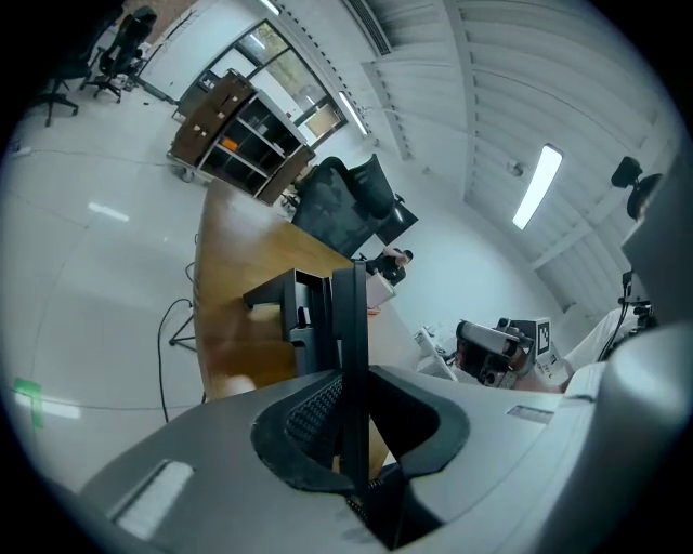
From the camera's viewpoint, the farther of the telephone handset at pixel (x=350, y=344) and pixel (x=337, y=127) is pixel (x=337, y=127).
Pixel (x=296, y=170) and pixel (x=469, y=263) differ in depth, and the closer of them is pixel (x=296, y=170).
In camera coordinates, pixel (x=239, y=263) has a depth of 20 cm.
As for pixel (x=362, y=344) and pixel (x=248, y=150), the farther away is pixel (x=248, y=150).
